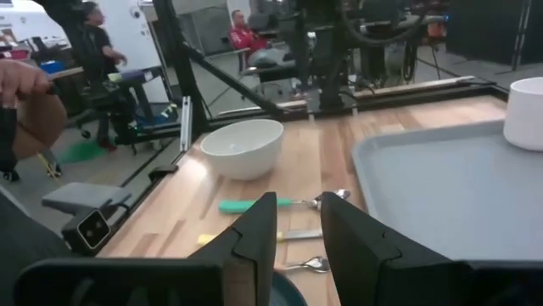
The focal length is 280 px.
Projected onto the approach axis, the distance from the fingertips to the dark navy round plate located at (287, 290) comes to 9.5 cm.
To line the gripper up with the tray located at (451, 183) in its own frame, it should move 23.9 cm right and 11.5 cm down.
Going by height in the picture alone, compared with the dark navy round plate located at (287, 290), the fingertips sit higher.
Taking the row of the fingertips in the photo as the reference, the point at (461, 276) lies below it.
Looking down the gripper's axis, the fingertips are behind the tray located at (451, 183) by 24.6 cm.
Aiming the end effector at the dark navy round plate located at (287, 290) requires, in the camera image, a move down.
